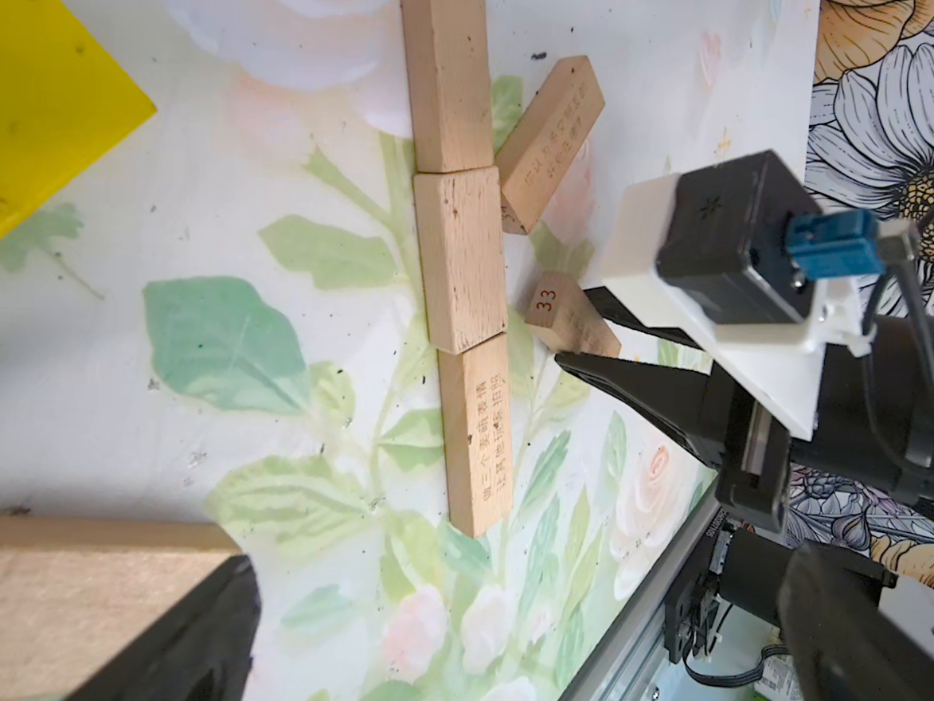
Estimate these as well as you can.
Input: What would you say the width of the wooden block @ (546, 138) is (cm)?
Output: 2.8
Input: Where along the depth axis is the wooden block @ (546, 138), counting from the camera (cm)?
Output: 21.4
